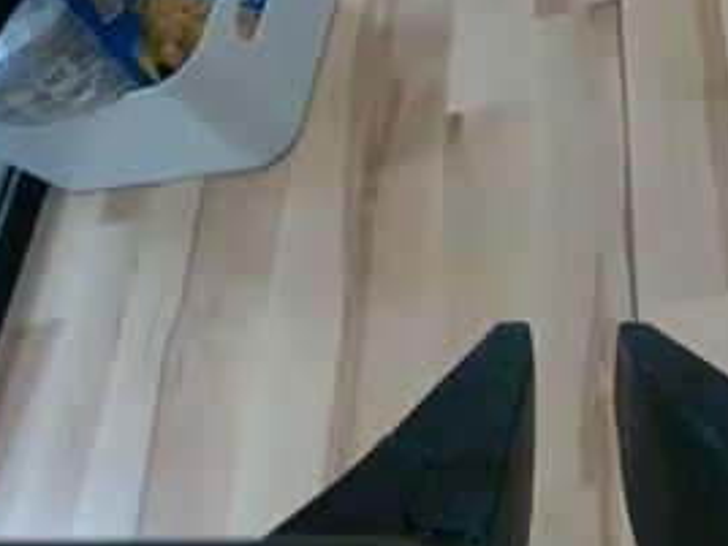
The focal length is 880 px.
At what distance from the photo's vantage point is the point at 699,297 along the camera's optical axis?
1.004 feet

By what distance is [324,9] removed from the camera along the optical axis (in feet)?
1.584

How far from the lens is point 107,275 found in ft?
1.617

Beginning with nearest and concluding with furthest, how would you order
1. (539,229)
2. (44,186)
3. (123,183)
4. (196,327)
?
(539,229) < (196,327) < (123,183) < (44,186)

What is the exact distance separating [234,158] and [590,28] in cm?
19.0

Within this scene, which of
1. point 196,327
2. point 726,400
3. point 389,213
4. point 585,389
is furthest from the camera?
point 196,327

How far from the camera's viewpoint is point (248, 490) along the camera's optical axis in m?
0.382

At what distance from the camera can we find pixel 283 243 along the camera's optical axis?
43.2cm

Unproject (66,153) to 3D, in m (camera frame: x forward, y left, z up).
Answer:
(0.483, 0.153, 0.063)

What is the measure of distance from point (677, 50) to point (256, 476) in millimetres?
252

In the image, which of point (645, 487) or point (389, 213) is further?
point (389, 213)

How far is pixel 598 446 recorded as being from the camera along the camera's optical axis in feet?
1.001

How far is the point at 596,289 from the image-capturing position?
0.330 m

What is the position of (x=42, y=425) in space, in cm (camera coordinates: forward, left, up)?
(46.9, 15.6, -7.4)

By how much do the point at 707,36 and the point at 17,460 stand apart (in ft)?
1.258

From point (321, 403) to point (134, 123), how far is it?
16.9 centimetres

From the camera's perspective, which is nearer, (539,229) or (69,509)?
(539,229)

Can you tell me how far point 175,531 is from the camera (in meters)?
0.394

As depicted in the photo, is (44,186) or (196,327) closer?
(196,327)

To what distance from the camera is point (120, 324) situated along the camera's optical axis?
470 millimetres

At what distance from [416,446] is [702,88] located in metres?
0.311

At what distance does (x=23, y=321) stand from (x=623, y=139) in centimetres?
34.2

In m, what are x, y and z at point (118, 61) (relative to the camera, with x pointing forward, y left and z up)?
(0.421, 0.112, 0.099)
